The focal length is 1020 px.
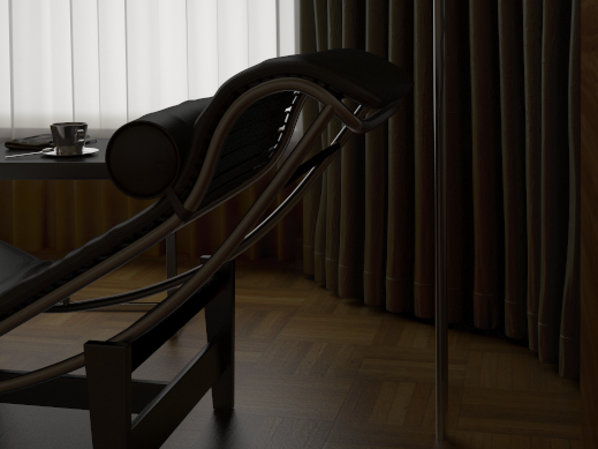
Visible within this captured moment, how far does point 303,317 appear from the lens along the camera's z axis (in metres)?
3.01

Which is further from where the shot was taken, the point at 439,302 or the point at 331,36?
the point at 331,36

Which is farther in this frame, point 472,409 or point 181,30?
point 181,30

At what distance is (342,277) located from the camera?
312 cm

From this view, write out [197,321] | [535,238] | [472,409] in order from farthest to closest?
1. [197,321]
2. [535,238]
3. [472,409]

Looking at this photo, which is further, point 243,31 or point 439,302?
point 243,31

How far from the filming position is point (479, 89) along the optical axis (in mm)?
2677

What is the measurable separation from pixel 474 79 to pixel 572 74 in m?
0.40

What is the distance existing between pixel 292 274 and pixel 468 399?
122 centimetres

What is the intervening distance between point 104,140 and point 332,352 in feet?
2.93

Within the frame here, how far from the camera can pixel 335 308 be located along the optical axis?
10.2 ft

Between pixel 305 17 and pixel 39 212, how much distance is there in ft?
4.03

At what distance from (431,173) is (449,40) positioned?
38 cm

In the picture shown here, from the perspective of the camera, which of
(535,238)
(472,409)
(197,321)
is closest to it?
(472,409)

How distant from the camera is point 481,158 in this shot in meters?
2.72

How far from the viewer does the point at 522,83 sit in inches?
102

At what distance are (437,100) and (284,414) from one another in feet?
2.54

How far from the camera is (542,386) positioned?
96.8 inches

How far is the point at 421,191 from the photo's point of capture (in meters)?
2.86

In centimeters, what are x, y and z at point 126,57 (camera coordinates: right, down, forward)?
(-60, -58, 349)

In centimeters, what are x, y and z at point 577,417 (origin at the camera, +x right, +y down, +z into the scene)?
(60, 41, 228)

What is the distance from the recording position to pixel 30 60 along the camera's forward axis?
11.8 feet

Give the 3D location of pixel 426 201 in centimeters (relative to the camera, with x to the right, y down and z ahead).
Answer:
(36, -7, 286)
